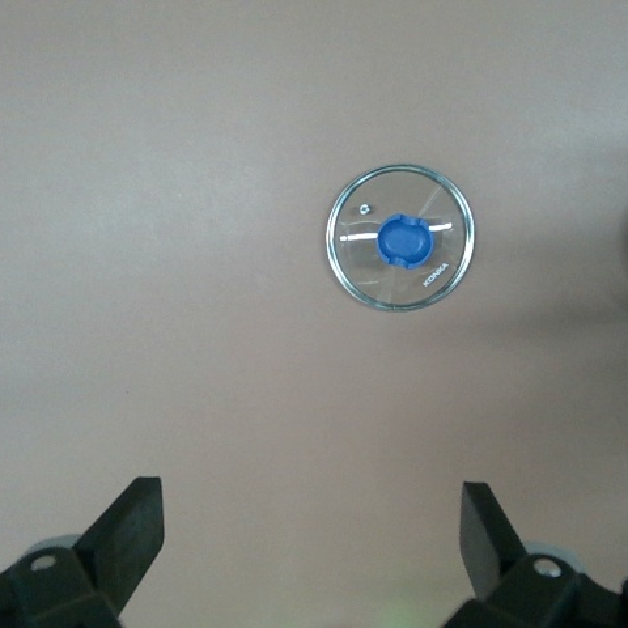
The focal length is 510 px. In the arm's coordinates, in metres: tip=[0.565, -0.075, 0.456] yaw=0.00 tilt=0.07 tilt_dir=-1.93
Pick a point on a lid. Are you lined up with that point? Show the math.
Lid: at (399, 238)
Where the gripper would land: (345, 311)
Gap right in the image ~ 0.062 m
Gap up in the image ~ 0.086 m
Image right, in the arm's axes = (cos(yaw), sin(yaw)) = (cos(0.00), sin(0.00)) = (1.000, 0.000)
Image up, in the arm's axes = (-sin(yaw), cos(yaw)) = (0.000, 1.000)
Move = gap right * image right + gap up * image up = 0.062 * (1.000, 0.000) + 0.086 * (0.000, 1.000) = (0.062, 0.086) m
Goal = tip + move = (0.565, -0.075) + (0.062, 0.086) = (0.627, 0.011) m
Length of the move = sqrt(0.062**2 + 0.086**2) = 0.106 m
Lined up (within 0.02 m)? 0.106 >= 0.02, so no
